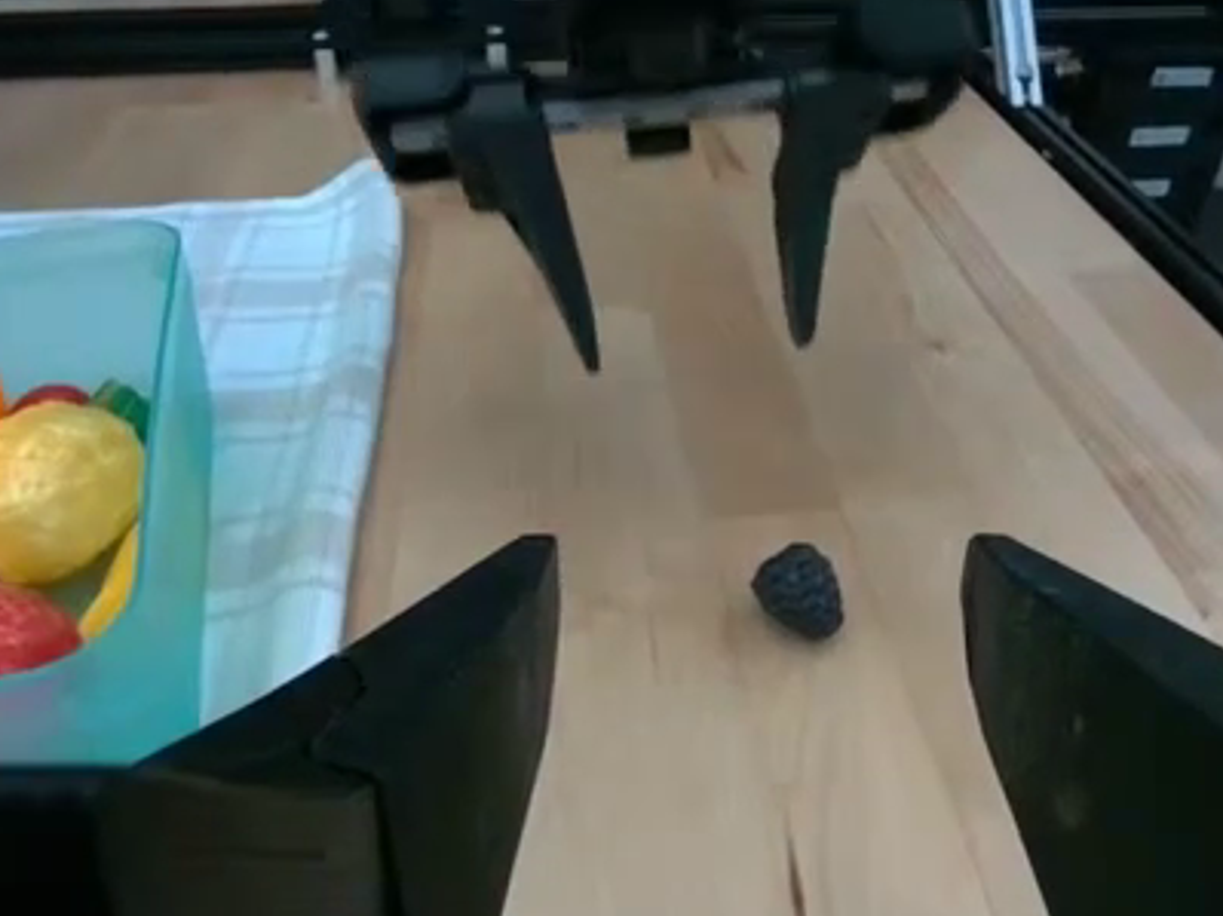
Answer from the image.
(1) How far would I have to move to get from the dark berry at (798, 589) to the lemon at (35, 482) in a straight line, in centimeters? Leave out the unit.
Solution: 20.9
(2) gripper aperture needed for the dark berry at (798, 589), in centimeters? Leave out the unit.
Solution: 2.2
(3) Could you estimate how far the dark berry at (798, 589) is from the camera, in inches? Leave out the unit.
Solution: 11.0
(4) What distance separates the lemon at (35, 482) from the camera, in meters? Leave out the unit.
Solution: 0.264
